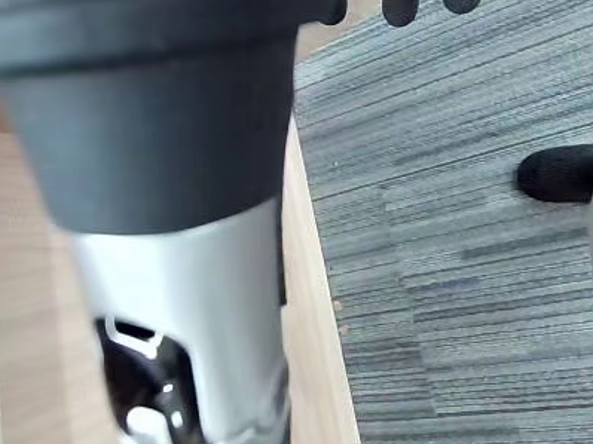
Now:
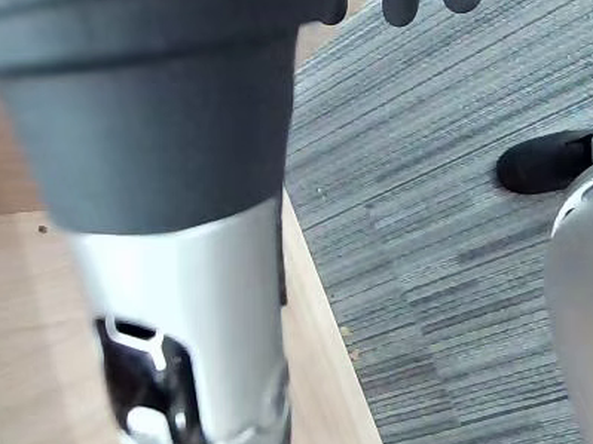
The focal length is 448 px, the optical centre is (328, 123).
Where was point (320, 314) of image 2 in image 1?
[316, 284]
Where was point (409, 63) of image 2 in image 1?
[448, 51]
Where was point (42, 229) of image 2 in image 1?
hidden
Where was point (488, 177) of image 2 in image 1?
[506, 178]
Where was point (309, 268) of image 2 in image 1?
[313, 238]
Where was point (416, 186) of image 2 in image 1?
[433, 175]
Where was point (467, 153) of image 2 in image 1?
[490, 151]
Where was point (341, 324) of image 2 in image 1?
[335, 298]
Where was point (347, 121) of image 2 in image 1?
[374, 100]
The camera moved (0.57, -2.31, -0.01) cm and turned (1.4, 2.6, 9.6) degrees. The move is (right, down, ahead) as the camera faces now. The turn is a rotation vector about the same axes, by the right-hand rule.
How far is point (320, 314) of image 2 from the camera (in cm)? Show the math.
Match in image 1: (316, 284)
Lens distortion: small
With the camera's turn undone = (316, 284) rotated by (-1.4, -2.6, -9.6) degrees = (324, 298)
Parallax in y = 298 - 314 = -16 px
Pixels from centre = 298 - 123 = 175 px
Depth = (focal length * move down - pixels from centre * move ahead) / parallax = (448 * (-2.31) - 175 * (-0.01)) / (-16) = (-1034.88 - (-1.75)) / (-16) = -1033.13 / (-16) = 64.6 cm
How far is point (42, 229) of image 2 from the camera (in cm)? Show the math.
Match in image 1: hidden, so can't triangulate
Depth ~ 65.4 cm
